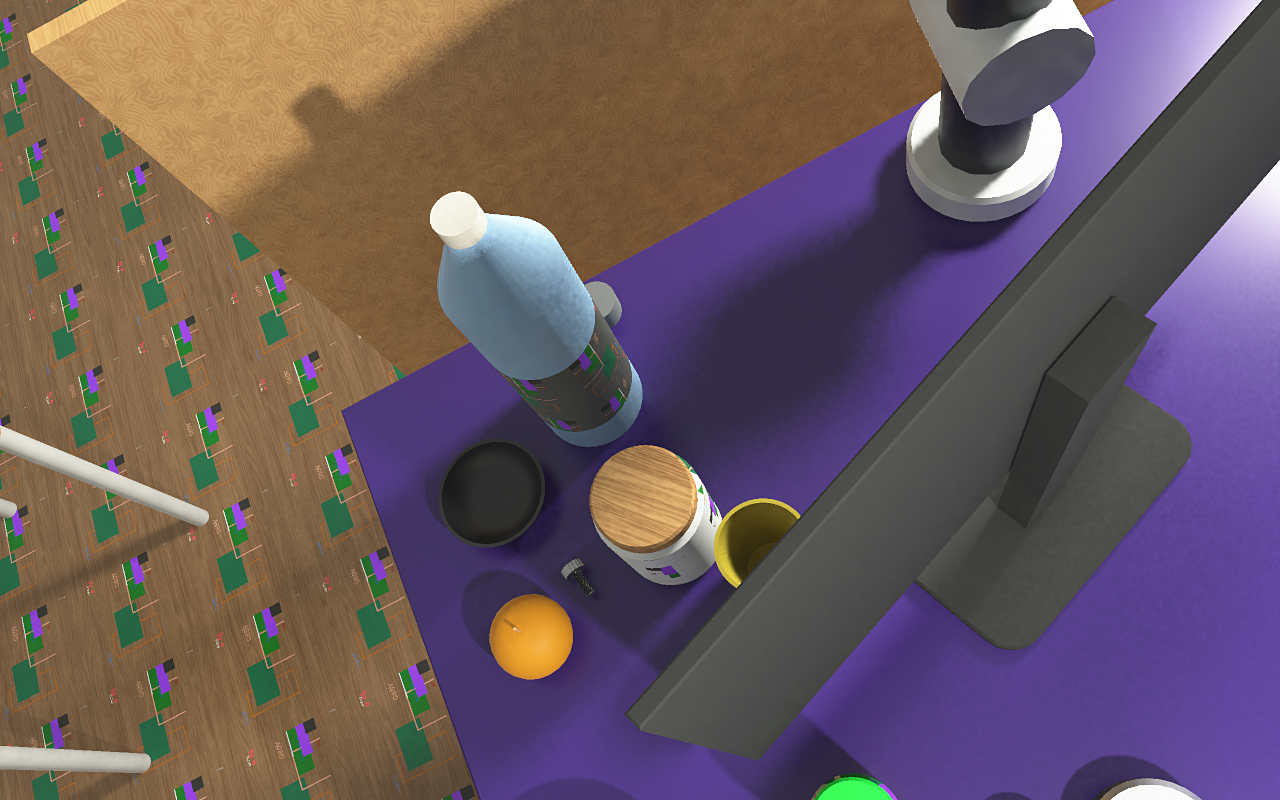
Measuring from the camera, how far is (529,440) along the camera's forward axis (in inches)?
35.04

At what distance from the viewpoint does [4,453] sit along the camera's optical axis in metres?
1.82

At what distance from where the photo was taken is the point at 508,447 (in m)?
0.87

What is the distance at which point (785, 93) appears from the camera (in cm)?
113.0

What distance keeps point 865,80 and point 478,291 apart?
705 millimetres

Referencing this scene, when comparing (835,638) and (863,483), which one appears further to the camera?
(835,638)

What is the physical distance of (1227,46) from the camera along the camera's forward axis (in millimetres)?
394

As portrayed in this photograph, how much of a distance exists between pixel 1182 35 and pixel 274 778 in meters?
1.46

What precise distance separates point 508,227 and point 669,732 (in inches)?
13.88

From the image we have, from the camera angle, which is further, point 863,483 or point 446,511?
point 446,511

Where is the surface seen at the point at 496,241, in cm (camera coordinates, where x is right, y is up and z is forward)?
(-8.7, 9.6, 62.8)

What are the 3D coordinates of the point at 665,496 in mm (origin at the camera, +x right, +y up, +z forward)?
(18, -67, 718)

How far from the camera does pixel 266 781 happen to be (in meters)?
1.51

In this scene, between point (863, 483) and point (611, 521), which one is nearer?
point (863, 483)

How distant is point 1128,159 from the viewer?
38.7 centimetres

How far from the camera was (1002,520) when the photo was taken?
76.9 cm

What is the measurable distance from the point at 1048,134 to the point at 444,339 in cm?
71.8
